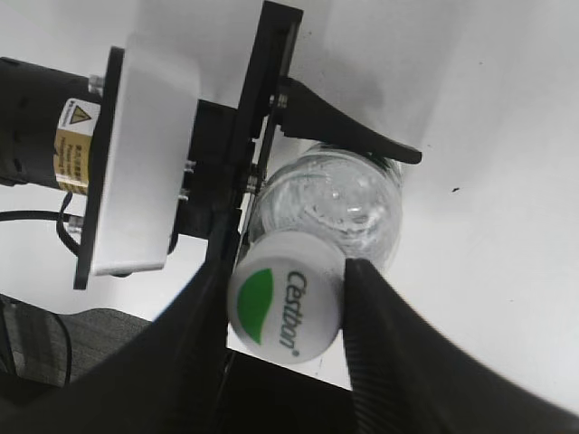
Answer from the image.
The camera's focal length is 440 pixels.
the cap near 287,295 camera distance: 4.2 inches
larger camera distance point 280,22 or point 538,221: point 538,221
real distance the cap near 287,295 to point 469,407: 2.1 inches
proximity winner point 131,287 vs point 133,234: point 133,234
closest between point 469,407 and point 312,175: point 469,407
